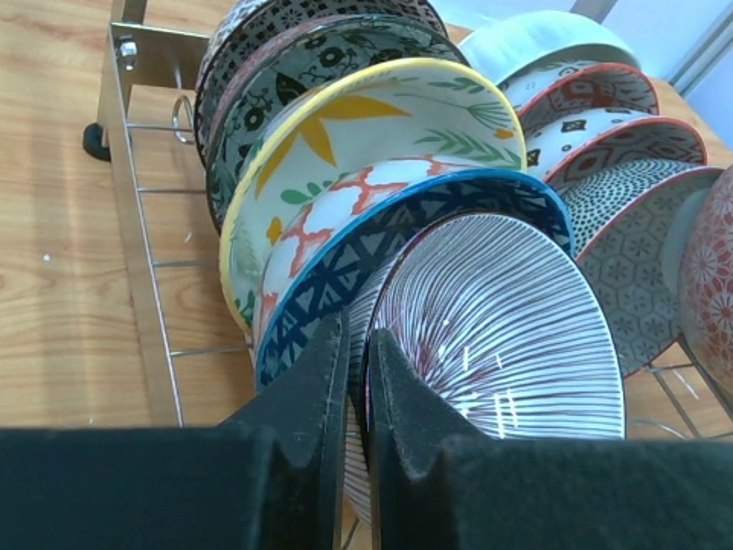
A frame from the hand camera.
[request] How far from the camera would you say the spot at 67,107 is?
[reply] about 0.313 metres
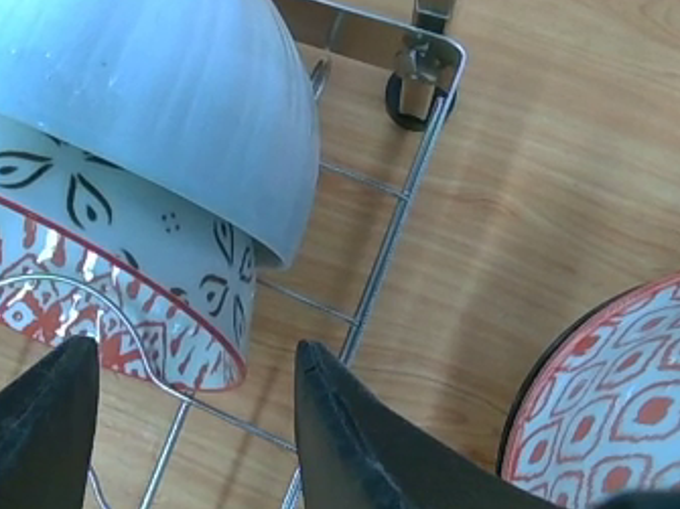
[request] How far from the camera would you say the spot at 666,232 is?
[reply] about 0.271 metres
